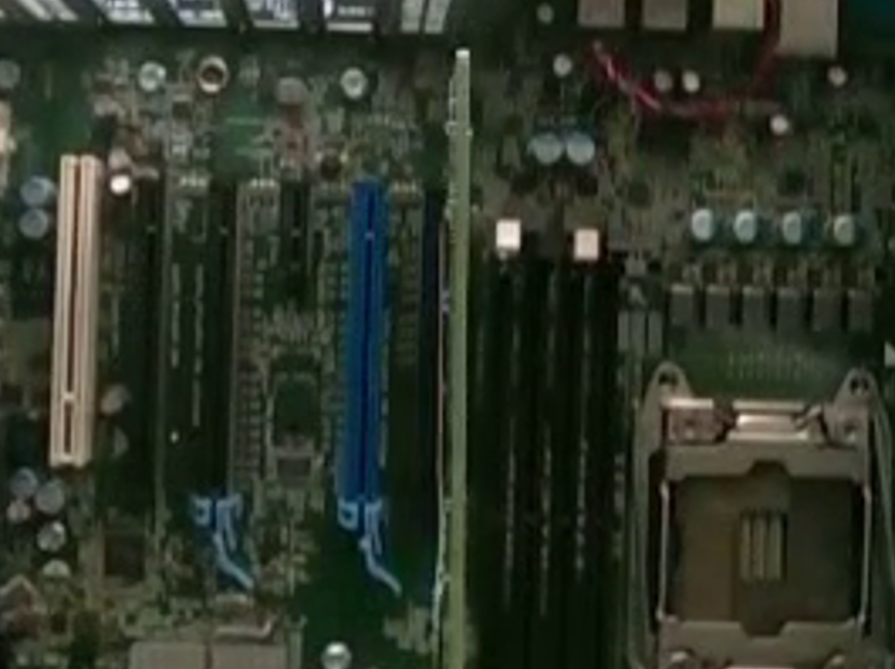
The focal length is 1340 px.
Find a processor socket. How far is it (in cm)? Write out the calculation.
Position in the image: (761, 522)
Endpoints: (638, 540), (874, 544)
Span in the image = √((874 − 638)² + (544 − 540)²) = 236 px
Physical span ≈ 6.8 cm
Depth = focal length × physical span ÷ span in the image = 1340 × 6.8 ÷ 236 = 38.6 cm
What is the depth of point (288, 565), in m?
0.381
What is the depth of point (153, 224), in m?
0.376
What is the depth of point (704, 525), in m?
0.380
